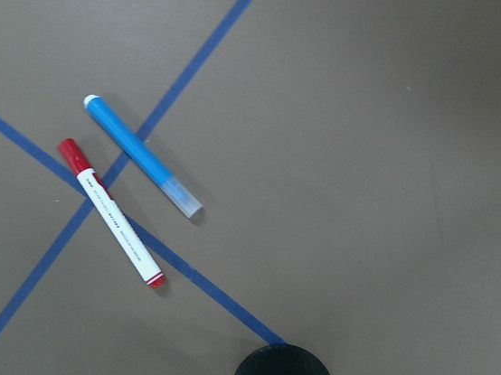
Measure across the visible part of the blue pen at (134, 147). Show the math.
Actual span: about 13.2 cm
Edges: (86, 96), (195, 212)
Span in pixels = sqrt((195 - 86)^2 + (212 - 96)^2) = 159 px
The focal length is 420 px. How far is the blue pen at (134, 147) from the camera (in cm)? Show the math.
Depth = focal length * actual span / span in pixels = 420 * 13.2 / 159 = 34.9 cm
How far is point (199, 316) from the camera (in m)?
0.344
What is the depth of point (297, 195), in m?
0.339
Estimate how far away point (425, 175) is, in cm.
33.0
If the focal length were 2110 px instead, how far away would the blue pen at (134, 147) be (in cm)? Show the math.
Depth = focal length * actual span / span in pixels = 2110 * 13.2 / 159 = 175.2 cm
